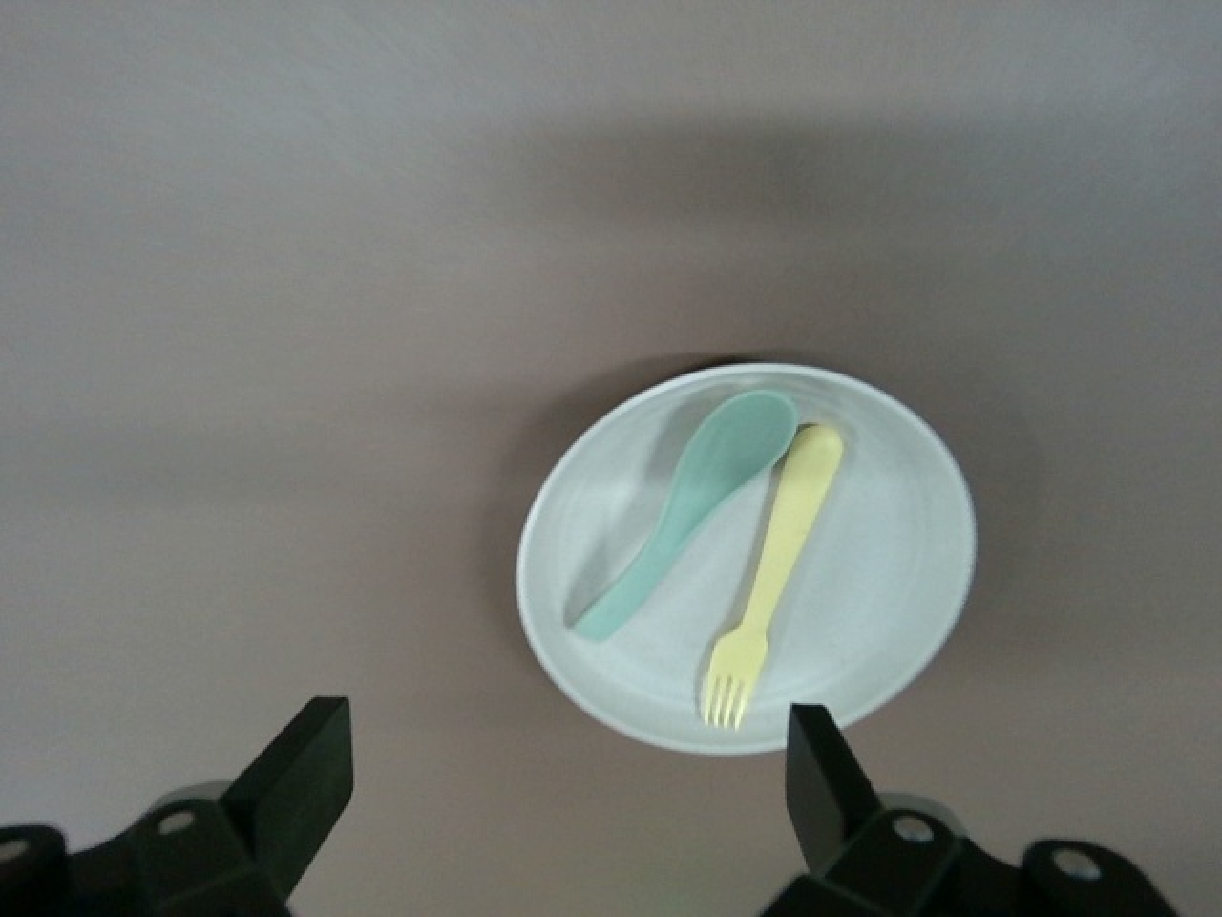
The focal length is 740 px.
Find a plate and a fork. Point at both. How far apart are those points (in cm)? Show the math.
Plate: pixel (875, 593), depth ≈ 35.4 cm
Fork: pixel (816, 449), depth ≈ 32.1 cm
Offset across the image ≈ 7.8 cm
Depth offset = 35.4 - 32.1 = 3.3 cm
Distance = sqrt(offset across the image^2 + depth offset^2) = sqrt(7.8^2 + 3.3^2) = 8.5 cm
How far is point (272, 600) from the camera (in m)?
0.35
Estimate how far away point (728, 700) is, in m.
0.37
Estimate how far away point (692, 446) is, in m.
0.32
